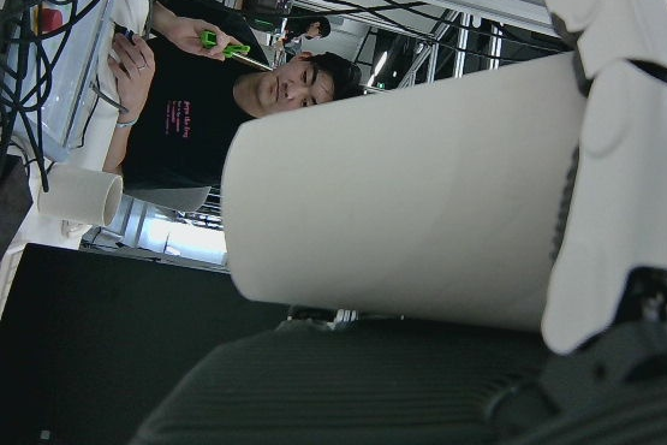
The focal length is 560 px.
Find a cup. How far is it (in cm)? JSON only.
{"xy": [81, 195], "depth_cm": 79.0}
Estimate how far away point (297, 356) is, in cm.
9.3
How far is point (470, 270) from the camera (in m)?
0.106
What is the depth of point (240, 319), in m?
0.576
